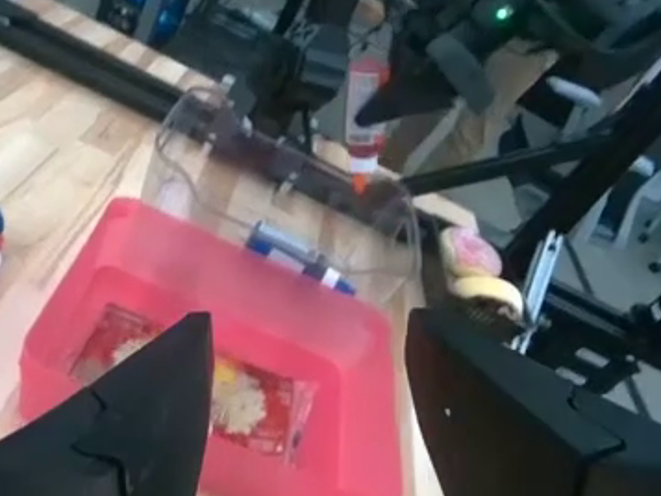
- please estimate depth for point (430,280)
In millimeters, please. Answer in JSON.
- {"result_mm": 728}
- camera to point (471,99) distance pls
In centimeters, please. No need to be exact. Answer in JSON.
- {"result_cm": 44}
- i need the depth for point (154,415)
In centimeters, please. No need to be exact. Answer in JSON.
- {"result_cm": 7}
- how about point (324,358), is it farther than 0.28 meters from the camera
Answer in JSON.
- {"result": true}
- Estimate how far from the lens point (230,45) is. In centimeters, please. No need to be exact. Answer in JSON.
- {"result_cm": 277}
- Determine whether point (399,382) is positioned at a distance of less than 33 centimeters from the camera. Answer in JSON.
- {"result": false}
